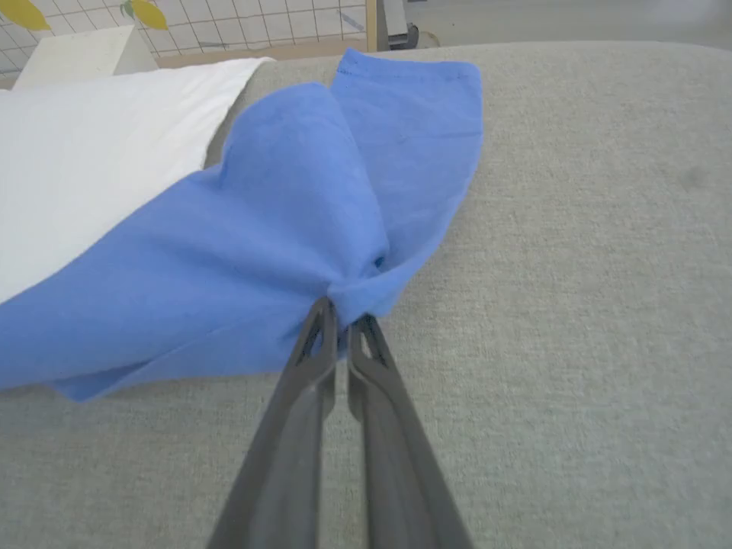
Q: is the camera less than 360 millimeters away from the spot at x=219, y=377
Answer yes or no.
A: yes
Q: what is distance between the spot at x=609, y=138 and the cloth at x=266, y=252
Use mm. Leave out the unit.
A: 216
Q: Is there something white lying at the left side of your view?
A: Yes, a white piece of fabric lies at the left.
Q: The spot at x=609, y=138 or the spot at x=479, y=390, farther from camera?
A: spot at x=609, y=138
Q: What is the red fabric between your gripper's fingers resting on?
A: The fabric is blue, not red; it's on a grey surface.
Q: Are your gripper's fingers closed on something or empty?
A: Closed on some fabric.
Q: camera-to-spot at x=393, y=71 minus camera-to-cloth at x=266, y=252 (mm)? Leave out the unit.
A: 110
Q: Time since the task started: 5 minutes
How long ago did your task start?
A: 5 minutes ago.
